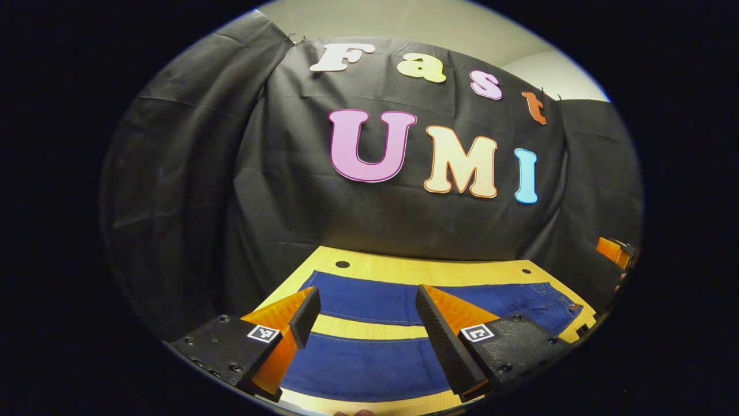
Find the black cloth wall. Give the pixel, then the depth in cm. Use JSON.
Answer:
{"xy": [277, 202], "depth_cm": 63.9}

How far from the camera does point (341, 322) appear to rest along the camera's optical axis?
29.2 centimetres

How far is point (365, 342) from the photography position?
241 mm

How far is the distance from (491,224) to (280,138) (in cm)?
88.2

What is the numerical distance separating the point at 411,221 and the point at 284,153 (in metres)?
0.54

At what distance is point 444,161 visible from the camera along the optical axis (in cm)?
58.0

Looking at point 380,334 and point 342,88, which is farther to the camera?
point 342,88

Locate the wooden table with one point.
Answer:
[415, 268]

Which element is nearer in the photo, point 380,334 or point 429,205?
point 380,334

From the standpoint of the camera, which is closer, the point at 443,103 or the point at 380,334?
the point at 380,334

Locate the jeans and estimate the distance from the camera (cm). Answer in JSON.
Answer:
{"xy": [369, 346], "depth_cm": 23.1}

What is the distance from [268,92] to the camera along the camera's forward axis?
0.53m

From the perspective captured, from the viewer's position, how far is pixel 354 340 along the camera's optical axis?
0.24 m

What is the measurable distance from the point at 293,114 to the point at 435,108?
52.3 cm

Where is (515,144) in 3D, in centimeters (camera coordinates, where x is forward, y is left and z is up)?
(55.2, -62.9, 33.1)

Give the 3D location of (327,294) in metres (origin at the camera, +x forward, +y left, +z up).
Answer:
(0.377, 0.094, -0.215)

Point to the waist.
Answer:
[558,304]

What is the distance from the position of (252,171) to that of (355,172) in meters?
0.42

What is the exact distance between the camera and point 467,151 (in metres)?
0.57

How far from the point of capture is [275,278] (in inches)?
27.53

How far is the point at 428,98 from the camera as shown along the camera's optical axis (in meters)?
0.54
